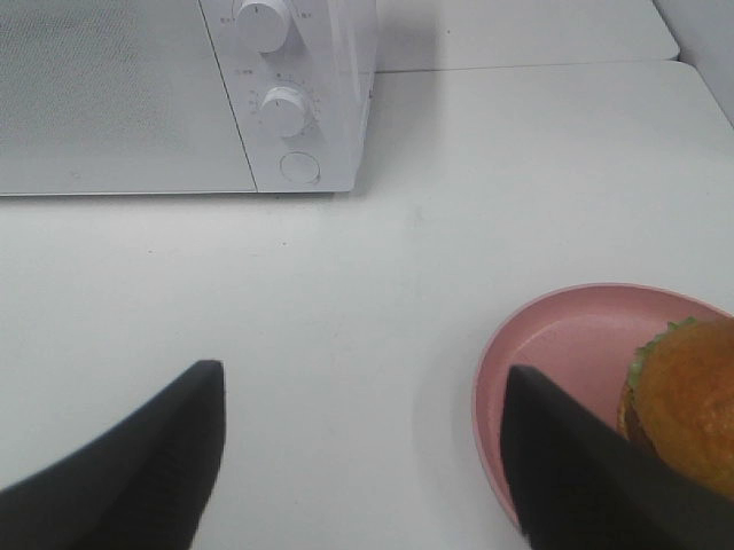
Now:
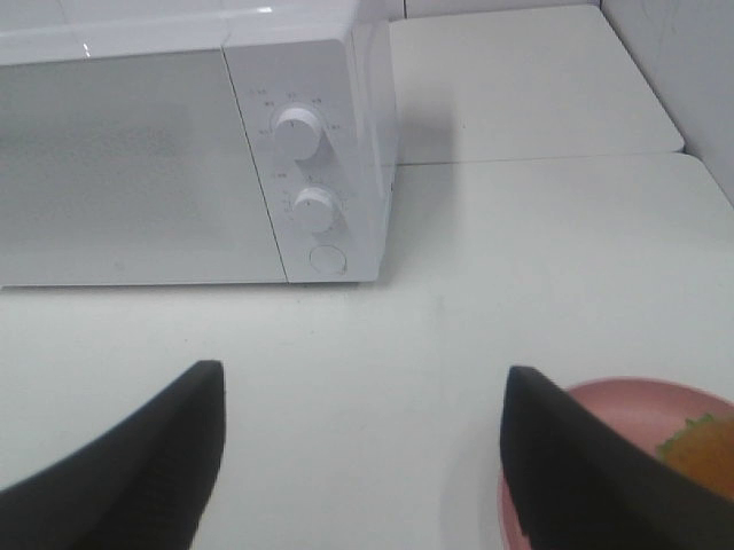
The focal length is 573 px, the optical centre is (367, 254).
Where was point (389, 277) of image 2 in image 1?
[365, 188]
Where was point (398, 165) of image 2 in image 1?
[377, 72]
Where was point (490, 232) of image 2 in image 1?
[473, 142]
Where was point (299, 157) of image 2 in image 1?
[266, 49]
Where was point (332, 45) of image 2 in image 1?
out of view
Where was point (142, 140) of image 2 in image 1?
[90, 28]
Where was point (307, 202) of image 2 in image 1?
[276, 102]
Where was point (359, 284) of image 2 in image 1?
[334, 195]
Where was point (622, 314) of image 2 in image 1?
[605, 224]
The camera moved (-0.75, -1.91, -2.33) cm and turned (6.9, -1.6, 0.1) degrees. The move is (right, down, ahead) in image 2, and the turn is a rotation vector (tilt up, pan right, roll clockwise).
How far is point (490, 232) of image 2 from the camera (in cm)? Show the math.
Match in image 1: (473, 142)
Lens distortion: small
Without the rotation = (473, 142) rotated by (-6.9, 1.6, -0.1) degrees = (488, 212)
Disparity in y = 212 - 232 = -20 px
Pixels from centre = 212 - 254 = -42 px
Depth = (focal length * move down - pixels from centre * move ahead) / disparity = (573 * (-1.91) - (-42) * (-2.33)) / (-20) = (-1094.43 - 97.86) / (-20) = -1192.29 / (-20) = 59.6 cm
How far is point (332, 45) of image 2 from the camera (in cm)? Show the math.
Match in image 1: out of view, so can't triangulate
Depth: about 40.6 cm
